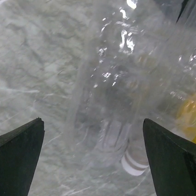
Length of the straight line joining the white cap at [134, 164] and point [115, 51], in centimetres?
Around 12.4 centimetres, point to point.
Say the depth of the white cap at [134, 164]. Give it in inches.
The white cap at [134, 164] sits about 7.7 inches away.
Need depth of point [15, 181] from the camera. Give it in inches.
About 3.9 inches from the camera.
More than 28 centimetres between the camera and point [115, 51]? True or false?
False
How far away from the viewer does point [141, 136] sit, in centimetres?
About 22.4 centimetres.
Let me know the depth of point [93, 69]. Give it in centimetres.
I'd say 18.6 centimetres.
